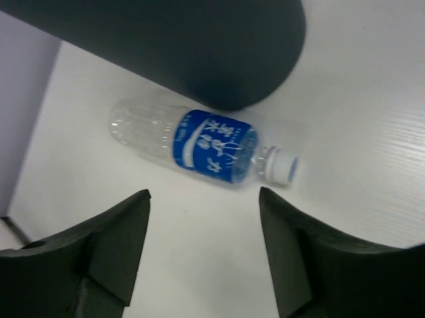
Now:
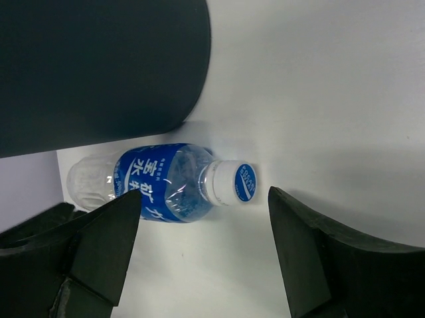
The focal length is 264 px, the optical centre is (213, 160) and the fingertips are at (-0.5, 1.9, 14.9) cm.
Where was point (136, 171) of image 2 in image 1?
[210, 128]
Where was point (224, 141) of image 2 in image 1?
[276, 136]
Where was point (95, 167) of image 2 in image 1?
[156, 110]
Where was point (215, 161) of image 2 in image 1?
[275, 146]
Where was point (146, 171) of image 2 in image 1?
[221, 131]
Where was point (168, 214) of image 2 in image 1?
[226, 169]
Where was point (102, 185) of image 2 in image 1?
[160, 127]
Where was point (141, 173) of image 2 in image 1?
[215, 132]
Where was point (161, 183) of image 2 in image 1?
[234, 145]
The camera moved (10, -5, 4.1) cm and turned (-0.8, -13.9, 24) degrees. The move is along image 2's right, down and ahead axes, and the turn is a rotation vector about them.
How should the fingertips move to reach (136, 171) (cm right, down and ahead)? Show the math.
Match in image 1: (210, 128)
Lens distortion: small
With the camera's turn undone = (210, 128) rotated by (0.8, 13.9, -24) degrees = (259, 114)
Disparity in x = 259 - 136 = 123 px
Pixels from centre = 259 - 213 = 46 px
Depth = (focal length * move right - pixels from centre * move ahead) / disparity = (264 * 10 - 46 * 4.1) / 123 = (2640 - 188.6) / 123 = 2451.4 / 123 = 19.9 cm
Right of the camera = (x - centre x) * depth / focal length = (136 - 213) * 19.9 / 264 = -5.8 cm
Down from the camera = (y - centre y) * depth / focal length = (171 - 160) * 19.9 / 264 = 0.8 cm
Offset = (right, down, depth) - fingertips = (-5.8, 0.8, 19.9) - (-0.5, 1.9, 14.9) = (-5.3, -1.1, 5.0) cm
Between the fingers? no
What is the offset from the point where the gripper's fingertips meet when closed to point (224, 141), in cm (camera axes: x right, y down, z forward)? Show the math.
Match in image 1: (276, 136)
Lens distortion: small
With the camera's turn undone = (276, 136) rotated by (0.8, 13.9, -24) degrees = (329, 90)
Disparity in x = 329 - 224 = 105 px
Pixels from centre = 329 - 213 = 116 px
Depth = (focal length * move right - pixels from centre * move ahead) / disparity = (264 * 10 - 116 * 4.1) / 105 = (2640 - 475.6) / 105 = 2164.4 / 105 = 20.6 cm
Right of the camera = (x - centre x) * depth / focal length = (224 - 213) * 20.6 / 264 = 0.9 cm
Down from the camera = (y - centre y) * depth / focal length = (141 - 160) * 20.6 / 264 = -1.5 cm
Offset = (right, down, depth) - fingertips = (0.9, -1.5, 20.6) - (-0.5, 1.9, 14.9) = (1.4, -3.4, 5.7) cm
Between the fingers? no
